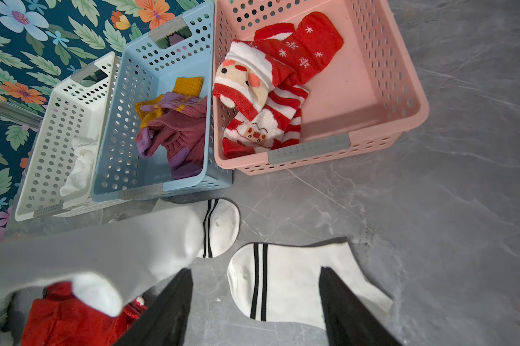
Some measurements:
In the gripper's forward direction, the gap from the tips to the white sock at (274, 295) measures 3.4 inches.
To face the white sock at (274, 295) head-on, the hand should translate 1.2 inches right and 5.9 inches down.
